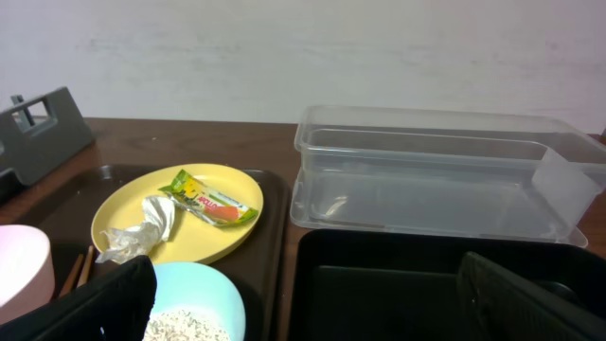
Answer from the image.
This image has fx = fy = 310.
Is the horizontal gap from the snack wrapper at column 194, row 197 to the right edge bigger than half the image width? yes
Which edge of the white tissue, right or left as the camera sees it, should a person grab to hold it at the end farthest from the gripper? left
